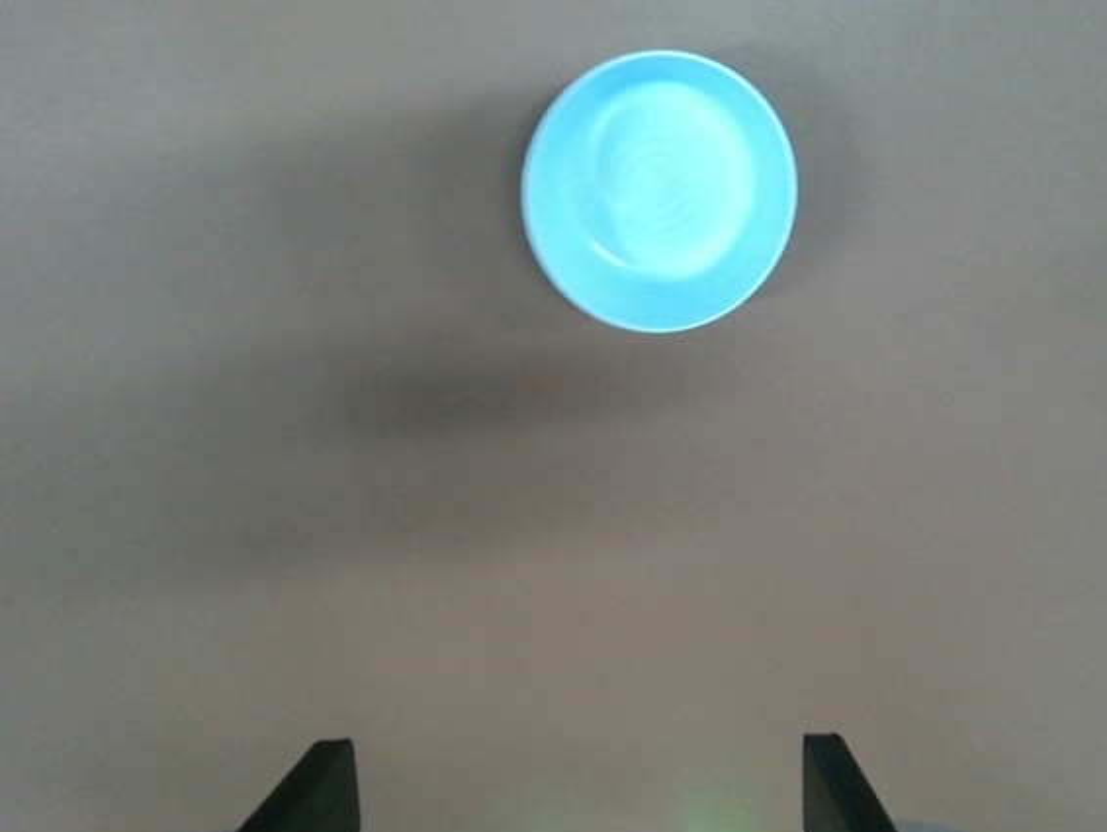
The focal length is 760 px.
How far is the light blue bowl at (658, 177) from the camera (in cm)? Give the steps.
Physical size ≈ 12.5 cm
Edges: (660, 51), (660, 331)
Size in pixels = 331 - 51 = 280 px
Distance from the camera = focal length · physical size / size in pixels = 760 · 12.5 / 280 = 33.9 cm
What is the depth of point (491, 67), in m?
0.347
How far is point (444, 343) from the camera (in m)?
0.415
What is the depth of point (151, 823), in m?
0.620
